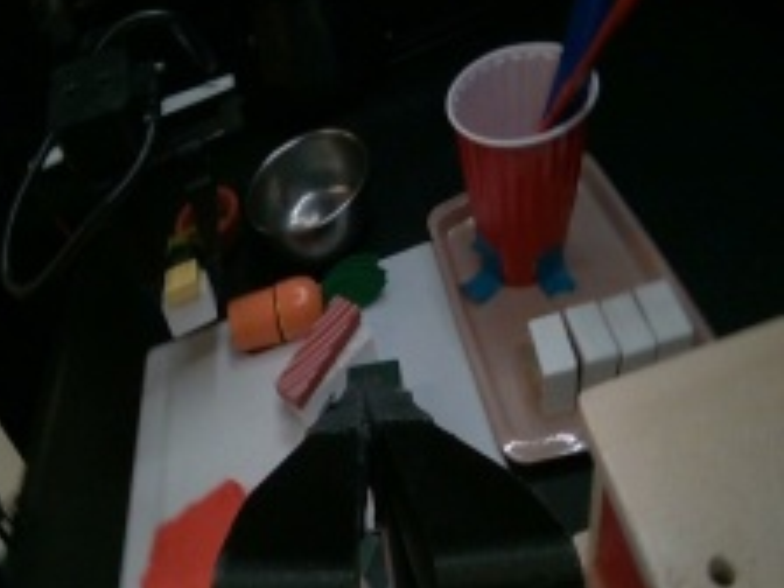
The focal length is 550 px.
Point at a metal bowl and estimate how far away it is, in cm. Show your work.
Pixel: (316, 183)
Endpoints: (287, 248), (323, 131)
Size in pixels = √((323 − 287)² + (248 − 131)²) = 122 px
Actual size ≈ 11.5 cm
Distance = focal length × actual size / size in pixels = 550 × 11.5 / 122 = 51.8 cm
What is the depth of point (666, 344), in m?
0.323
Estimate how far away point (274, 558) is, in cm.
7.6
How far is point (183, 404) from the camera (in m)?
0.452
